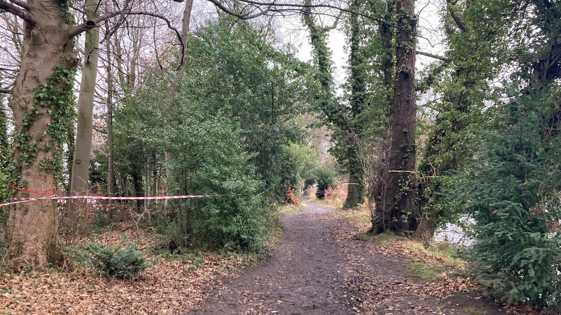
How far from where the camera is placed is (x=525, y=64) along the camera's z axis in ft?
15.3

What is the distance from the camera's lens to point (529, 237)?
146 inches

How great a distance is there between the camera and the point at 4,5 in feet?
13.3

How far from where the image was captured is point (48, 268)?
468cm

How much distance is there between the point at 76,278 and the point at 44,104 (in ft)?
8.91

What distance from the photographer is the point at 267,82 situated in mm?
9734

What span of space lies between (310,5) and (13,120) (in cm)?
511

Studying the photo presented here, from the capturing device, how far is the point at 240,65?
9.54 m

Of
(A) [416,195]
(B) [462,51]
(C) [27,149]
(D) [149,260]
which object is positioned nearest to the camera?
(C) [27,149]

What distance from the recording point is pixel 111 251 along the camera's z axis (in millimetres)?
4867

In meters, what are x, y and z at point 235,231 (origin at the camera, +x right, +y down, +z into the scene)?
(-1.00, 1.63, 6.84)

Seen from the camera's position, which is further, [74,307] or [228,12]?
[228,12]

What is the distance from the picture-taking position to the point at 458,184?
17.4ft

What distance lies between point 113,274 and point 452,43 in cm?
886

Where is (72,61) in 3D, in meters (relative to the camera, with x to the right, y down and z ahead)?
(-3.42, -1.59, 5.09)

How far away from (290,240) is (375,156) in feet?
12.8

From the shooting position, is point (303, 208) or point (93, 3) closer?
point (93, 3)

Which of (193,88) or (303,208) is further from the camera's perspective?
(303,208)

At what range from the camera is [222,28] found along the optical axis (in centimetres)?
1028

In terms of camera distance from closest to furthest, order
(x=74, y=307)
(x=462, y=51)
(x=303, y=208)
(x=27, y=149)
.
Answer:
1. (x=74, y=307)
2. (x=27, y=149)
3. (x=462, y=51)
4. (x=303, y=208)

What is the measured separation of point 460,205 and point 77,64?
6.61 metres

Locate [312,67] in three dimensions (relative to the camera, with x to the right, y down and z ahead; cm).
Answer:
(123, -342, 1174)

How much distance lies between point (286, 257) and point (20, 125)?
6.07 metres
